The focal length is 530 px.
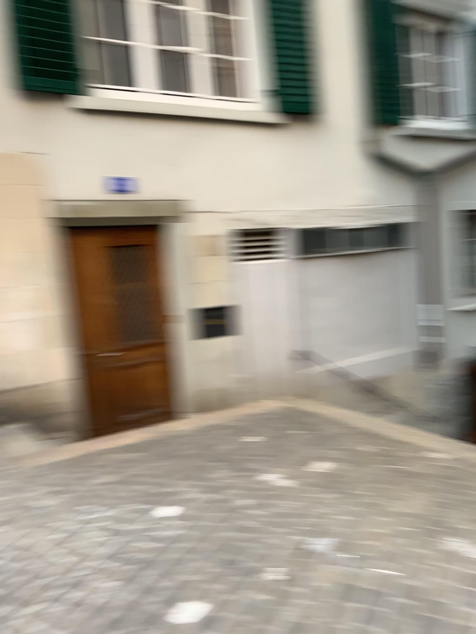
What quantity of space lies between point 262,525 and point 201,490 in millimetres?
547

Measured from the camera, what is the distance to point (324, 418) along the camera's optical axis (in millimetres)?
4340

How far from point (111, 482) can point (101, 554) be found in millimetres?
804

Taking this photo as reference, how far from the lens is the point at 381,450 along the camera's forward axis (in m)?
3.47

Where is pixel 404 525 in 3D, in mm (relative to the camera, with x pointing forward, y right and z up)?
(2461, 776, -999)

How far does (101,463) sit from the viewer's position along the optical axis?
3.52 meters

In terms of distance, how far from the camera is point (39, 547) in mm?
2467

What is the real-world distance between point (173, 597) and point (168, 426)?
2.32 meters

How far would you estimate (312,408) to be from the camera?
4727 millimetres

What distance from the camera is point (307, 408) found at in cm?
474

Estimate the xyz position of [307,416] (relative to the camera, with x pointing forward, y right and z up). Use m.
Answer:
(4.46, 0.59, -0.89)

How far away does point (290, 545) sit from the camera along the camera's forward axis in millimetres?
2348

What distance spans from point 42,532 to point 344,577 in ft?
4.83

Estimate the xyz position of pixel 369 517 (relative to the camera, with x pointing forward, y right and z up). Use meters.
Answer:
(2.54, 0.64, -1.00)

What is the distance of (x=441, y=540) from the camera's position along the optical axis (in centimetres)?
233

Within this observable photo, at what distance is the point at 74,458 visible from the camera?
3.66 metres
